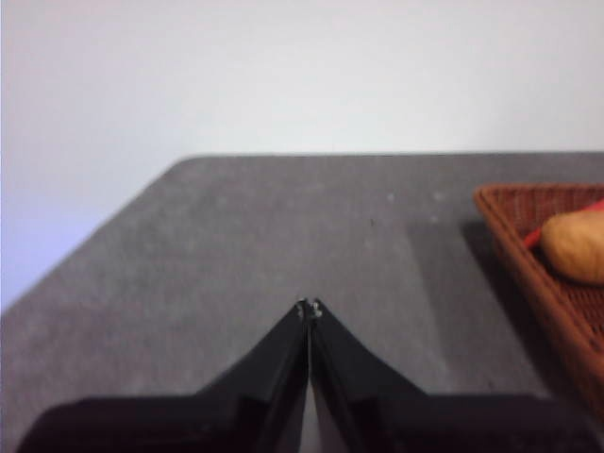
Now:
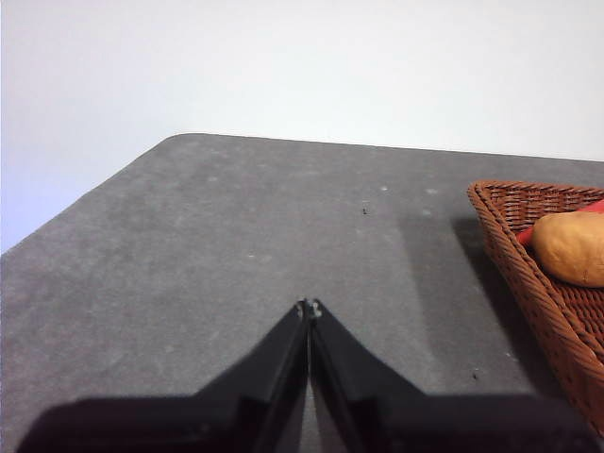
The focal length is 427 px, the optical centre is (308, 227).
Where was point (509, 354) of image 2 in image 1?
[524, 360]
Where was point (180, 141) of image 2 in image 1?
[187, 164]
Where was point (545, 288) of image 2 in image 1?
[554, 292]
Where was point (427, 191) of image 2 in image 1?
[435, 196]
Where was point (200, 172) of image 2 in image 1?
[209, 194]
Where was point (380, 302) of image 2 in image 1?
[393, 315]
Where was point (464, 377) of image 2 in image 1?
[480, 384]
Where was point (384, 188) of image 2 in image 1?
[391, 197]
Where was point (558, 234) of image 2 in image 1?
[565, 236]
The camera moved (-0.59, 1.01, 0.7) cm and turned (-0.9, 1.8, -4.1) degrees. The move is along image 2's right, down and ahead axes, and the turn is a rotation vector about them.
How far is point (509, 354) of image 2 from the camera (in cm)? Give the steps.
Match in image 1: (524, 360)
Lens distortion: small
Corrected for the turn = (524, 360) rotated by (0.9, -1.8, 4.1) degrees = (497, 365)
Shift in x = 497 - 509 = -12 px
Pixels from centre = 497 - 308 = 189 px
Depth = (focal length * move right - pixels from centre * move ahead) / shift = (427 * (-0.59) - 189 * 0.7) / (-12) = (-251.93 - 132.3) / (-12) = -384.23 / (-12) = 32.0 cm
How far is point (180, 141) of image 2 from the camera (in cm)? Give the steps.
Match in image 1: (187, 164)
Lens distortion: small
Corrected for the turn = (187, 164) rotated by (0.9, -1.8, 4.1) degrees = (177, 147)
Shift in y = 147 - 141 = 6 px, too small to triangulate
Depth ~ 74.3 cm
